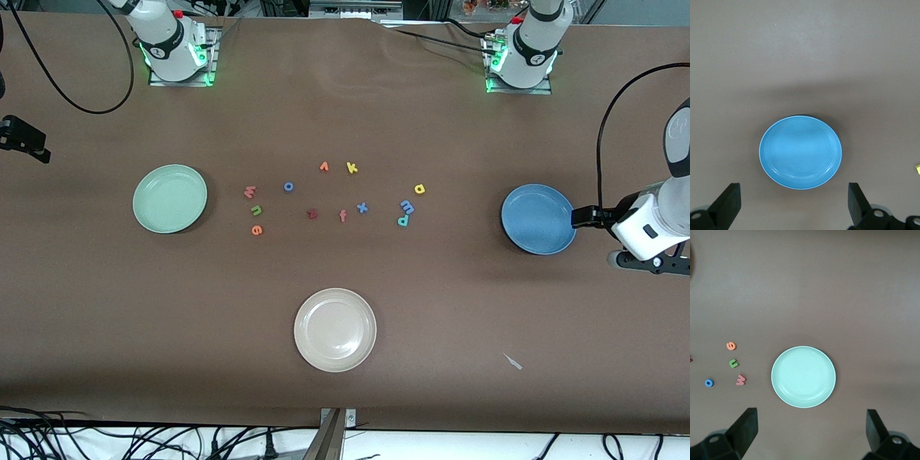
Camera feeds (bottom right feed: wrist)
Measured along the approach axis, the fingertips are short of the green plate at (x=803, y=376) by 41.9 centimetres.
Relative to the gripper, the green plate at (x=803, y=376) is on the left.
